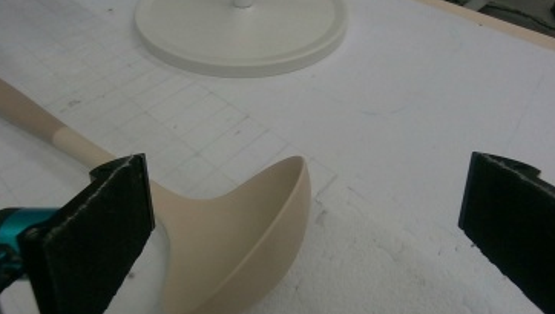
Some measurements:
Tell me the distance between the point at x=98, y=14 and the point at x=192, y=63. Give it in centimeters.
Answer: About 14.6 cm.
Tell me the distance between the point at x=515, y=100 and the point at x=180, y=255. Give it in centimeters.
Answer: About 27.2 cm.
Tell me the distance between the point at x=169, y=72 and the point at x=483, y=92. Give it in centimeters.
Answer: About 25.4 cm.
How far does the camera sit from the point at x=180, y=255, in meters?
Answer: About 0.167 m.
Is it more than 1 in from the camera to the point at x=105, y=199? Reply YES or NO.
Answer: YES.
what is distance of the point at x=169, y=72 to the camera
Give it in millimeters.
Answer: About 271 mm.
